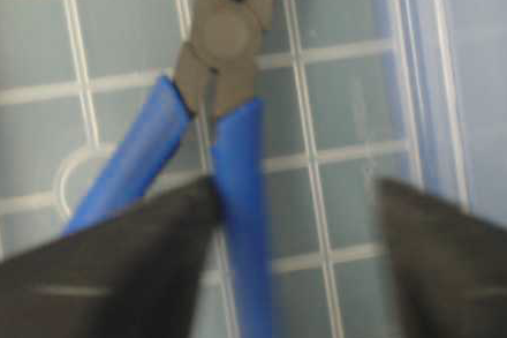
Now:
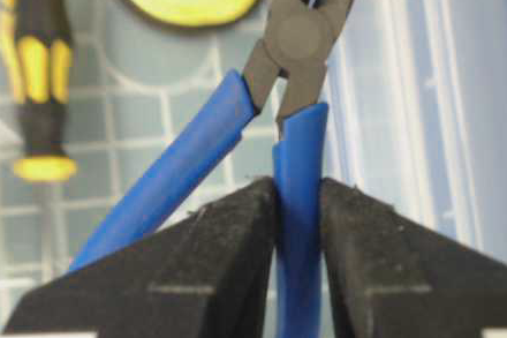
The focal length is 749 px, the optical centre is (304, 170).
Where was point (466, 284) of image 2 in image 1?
on the gripper
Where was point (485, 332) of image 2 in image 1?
on the gripper
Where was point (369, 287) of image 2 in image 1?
on the gripper
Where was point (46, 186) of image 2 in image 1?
out of view
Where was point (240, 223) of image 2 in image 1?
on the gripper
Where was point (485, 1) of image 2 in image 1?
out of view
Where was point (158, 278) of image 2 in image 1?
on the gripper
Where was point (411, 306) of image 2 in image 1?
on the gripper
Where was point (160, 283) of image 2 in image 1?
on the gripper
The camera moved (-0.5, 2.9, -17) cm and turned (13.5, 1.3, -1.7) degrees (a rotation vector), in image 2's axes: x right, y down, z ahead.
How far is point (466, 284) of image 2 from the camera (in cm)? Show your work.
Same point in image 1: it moves with the camera, so can't triangulate
Estimated depth ≈ 9.1 cm
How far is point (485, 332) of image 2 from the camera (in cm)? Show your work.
Same point in image 1: it moves with the camera, so can't triangulate
Estimated depth ≈ 8.0 cm
